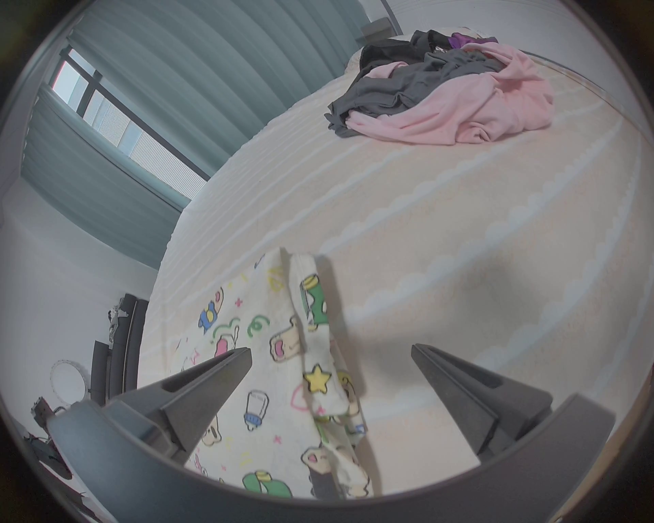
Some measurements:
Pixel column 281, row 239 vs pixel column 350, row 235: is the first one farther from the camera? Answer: yes
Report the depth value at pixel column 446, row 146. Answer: 0.162 m
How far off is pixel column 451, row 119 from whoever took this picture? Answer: 0.143 m
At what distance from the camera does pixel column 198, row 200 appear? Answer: 0.883 m
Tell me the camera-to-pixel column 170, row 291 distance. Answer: 0.448 m
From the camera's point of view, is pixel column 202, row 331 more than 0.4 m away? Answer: no
